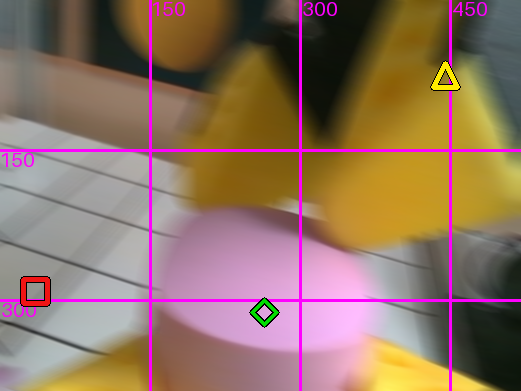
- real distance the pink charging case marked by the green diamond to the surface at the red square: 45.8 cm.
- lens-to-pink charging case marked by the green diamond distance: 6.8 cm.
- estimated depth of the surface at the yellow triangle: 8.0 cm.
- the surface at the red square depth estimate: 45.7 cm.
